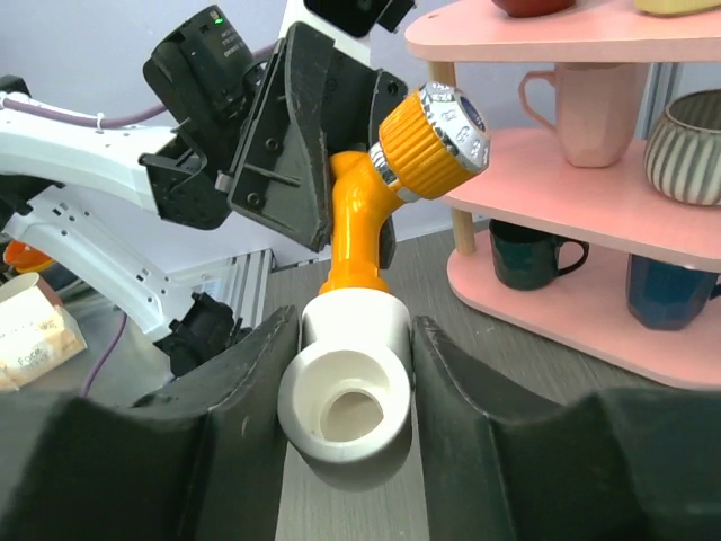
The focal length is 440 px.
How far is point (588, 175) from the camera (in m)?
0.470
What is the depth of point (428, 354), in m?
0.109
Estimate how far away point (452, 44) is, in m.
0.385
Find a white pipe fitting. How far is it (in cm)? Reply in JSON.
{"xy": [344, 395], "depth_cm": 12.5}
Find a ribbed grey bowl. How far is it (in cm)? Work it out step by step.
Location: (682, 158)
Edges: (682, 97), (682, 202)
Size in the image = 202 − 97 = 105 px
Real size ≈ 9.6 cm
Depth = focal length × real size ÷ size in the image = 440 × 9.6 ÷ 105 = 40.2 cm
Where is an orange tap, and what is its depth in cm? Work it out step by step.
Location: (432, 147)
Edges: (331, 261), (462, 93)
Size in the image = √((462 − 331)² + (261 − 93)²) = 213 px
Real size ≈ 7.8 cm
Depth = focal length × real size ÷ size in the image = 440 × 7.8 ÷ 213 = 16.1 cm
